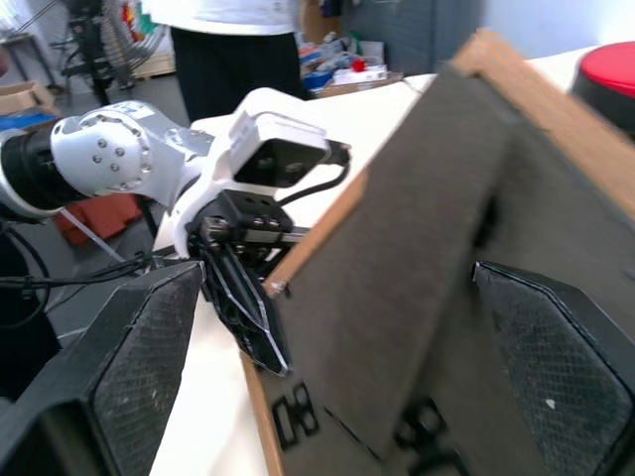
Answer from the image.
**Question:** Tell me the distance between the surface at [529, 295] and the surface at [368, 327]. No need to be exact. Write numbers in words.
**Answer:** Sixty-two millimetres

**Question:** Please identify which of the surface at [475, 96] and the surface at [529, 295] is nearest the camera.
**Answer:** The surface at [529, 295]

**Question:** is the surface at [461, 152] further away than 200 millimetres from cam
Yes or no?
**Answer:** No

**Question:** Give me the range from the camera to the surface at [389, 260]. No need to be exact. Write numbers in words.
**Answer:** One hundred twenty-nine millimetres

**Question:** When you look at this photo, can you tell me which of the two, the surface at [431, 232] or the surface at [73, 131], is positioned farther away from the camera that took it?
**Answer:** The surface at [73, 131]

**Question:** How long would a straight line from the surface at [389, 260] to the surface at [431, 232] be? No need to be exact. Write numbers in words.
**Answer:** Eighteen millimetres

**Question:** Tell me the distance from the camera to the surface at [368, 327]. No need to be exact. Write numbers in words.
**Answer:** One hundred thirty-two millimetres

**Question:** Determine the distance from the surface at [475, 96] to the surface at [73, 131]. No need to be exact. Write numbers in words.
**Answer:** Two hundred forty-nine millimetres

